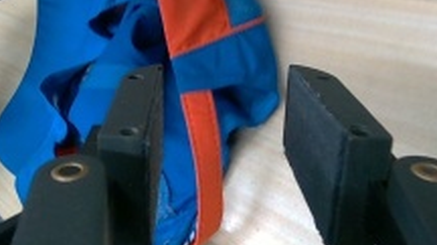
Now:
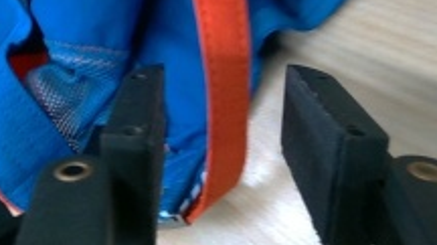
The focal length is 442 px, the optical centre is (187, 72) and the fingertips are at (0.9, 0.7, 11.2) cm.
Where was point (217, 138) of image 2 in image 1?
[203, 196]
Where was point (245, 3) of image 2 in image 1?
[215, 112]
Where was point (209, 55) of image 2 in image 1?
[195, 146]
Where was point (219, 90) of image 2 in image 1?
[203, 167]
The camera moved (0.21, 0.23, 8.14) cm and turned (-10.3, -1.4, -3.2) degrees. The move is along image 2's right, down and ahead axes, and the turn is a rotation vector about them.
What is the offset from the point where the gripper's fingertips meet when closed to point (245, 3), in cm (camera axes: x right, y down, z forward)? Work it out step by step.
Same point in image 1: (215, 112)
Lens distortion: small
Corrected for the turn = (215, 112) rotated by (10.3, 1.4, 3.2) degrees = (226, 34)
Parallax in y = 34 − 3 = 31 px
Pixels from centre = 34 − 72 = -38 px
Depth = (focal length × move down − pixels from centre × move ahead) / parallax = (442 × 0.23 − (-38) × 8.14) / 31 = (101.66 − (-309.32)) / 31 = 410.98 / 31 = 13.3 cm
Right of the camera = (x − centre x) × depth / focal length = (245 − 187) × 13.3 / 442 = 1.7 cm
Down from the camera = (y − centre y) × depth / focal length = (3 − 72) × 13.3 / 442 = -2.1 cm
From the fingertips = (right, down, depth) − fingertips = (1.7, -2.1, 13.3) − (0.9, 0.7, 11.2) = (0.8, -2.8, 2.1) cm
Would the fingertips close on that exact spot? no
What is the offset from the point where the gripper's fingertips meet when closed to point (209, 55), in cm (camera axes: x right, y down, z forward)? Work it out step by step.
Same point in image 1: (195, 146)
Lens distortion: small
Corrected for the turn = (195, 146) rotated by (10.3, 1.4, 3.2) degrees = (204, 67)
Parallax in y = 67 − 55 = 12 px
Pixels from centre = 67 − 72 = -5 px
Depth = (focal length × move down − pixels from centre × move ahead) / parallax = (442 × 0.23 − (-5) × 8.14) / 12 = (101.66 − (-40.7)) / 12 = 142.36 / 12 = 11.9 cm
Right of the camera = (x − centre x) × depth / focal length = (209 − 187) × 11.9 / 442 = 0.6 cm
Down from the camera = (y − centre y) × depth / focal length = (55 − 72) × 11.9 / 442 = -0.5 cm
From the fingertips = (right, down, depth) − fingertips = (0.6, -0.5, 11.9) − (0.9, 0.7, 11.2) = (-0.3, -1.2, 0.7) cm
Would the fingertips close on that exact spot? maybe
